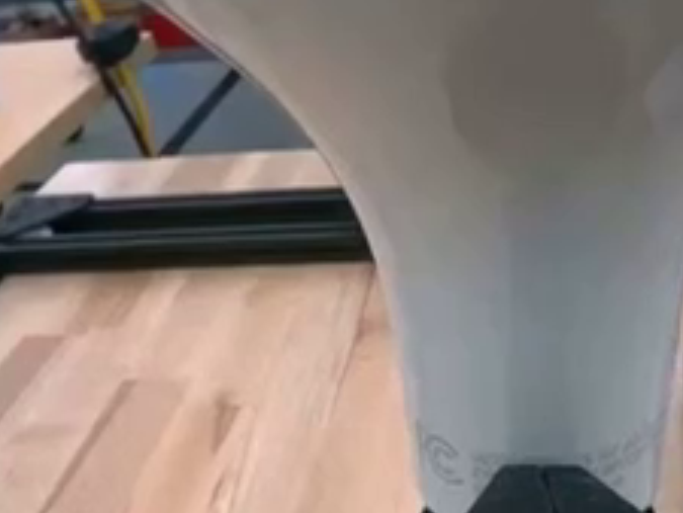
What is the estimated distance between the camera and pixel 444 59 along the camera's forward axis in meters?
0.083

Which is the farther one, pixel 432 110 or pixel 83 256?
pixel 83 256

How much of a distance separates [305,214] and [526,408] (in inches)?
22.77

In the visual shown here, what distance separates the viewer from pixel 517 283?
0.322 ft

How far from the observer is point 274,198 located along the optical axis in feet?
2.259

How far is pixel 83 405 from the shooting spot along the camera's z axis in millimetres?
562

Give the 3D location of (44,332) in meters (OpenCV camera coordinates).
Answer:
(-0.185, 0.049, 0.643)

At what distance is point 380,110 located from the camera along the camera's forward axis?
0.090 m

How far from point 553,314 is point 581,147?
20 mm

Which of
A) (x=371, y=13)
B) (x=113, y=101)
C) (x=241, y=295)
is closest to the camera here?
(x=371, y=13)

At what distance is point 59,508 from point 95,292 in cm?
22.0

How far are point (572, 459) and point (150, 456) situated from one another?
428 mm

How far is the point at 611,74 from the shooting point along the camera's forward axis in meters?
0.082

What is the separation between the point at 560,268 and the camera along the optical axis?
9.6cm

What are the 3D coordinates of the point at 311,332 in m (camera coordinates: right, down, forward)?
(-0.016, 0.046, 0.593)

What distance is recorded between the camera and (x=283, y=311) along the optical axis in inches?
24.57

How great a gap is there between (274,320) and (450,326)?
1.682 ft

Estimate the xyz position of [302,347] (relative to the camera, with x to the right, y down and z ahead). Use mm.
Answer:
(-21, 54, 581)

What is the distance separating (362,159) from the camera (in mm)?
97

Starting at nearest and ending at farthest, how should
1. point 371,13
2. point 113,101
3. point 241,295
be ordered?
point 371,13 < point 241,295 < point 113,101

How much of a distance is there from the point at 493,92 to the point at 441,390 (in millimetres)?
39

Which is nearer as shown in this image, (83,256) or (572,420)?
(572,420)

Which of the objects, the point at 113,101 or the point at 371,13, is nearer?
the point at 371,13
